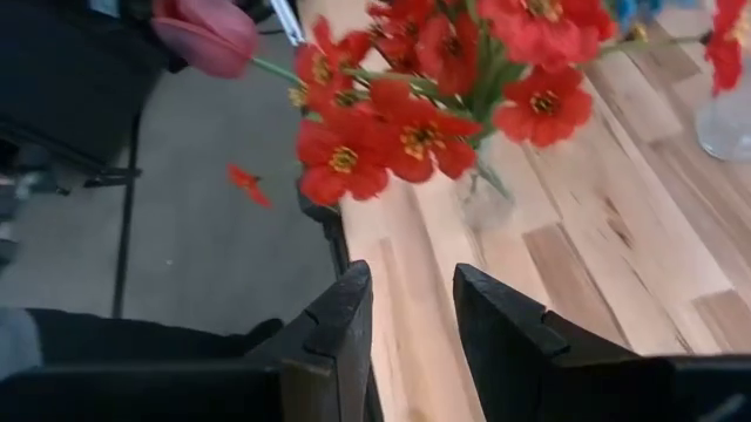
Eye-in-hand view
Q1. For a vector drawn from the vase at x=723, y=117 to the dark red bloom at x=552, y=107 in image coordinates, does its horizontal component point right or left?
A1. Left.

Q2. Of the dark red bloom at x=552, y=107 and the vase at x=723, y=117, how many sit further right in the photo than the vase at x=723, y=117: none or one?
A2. None.

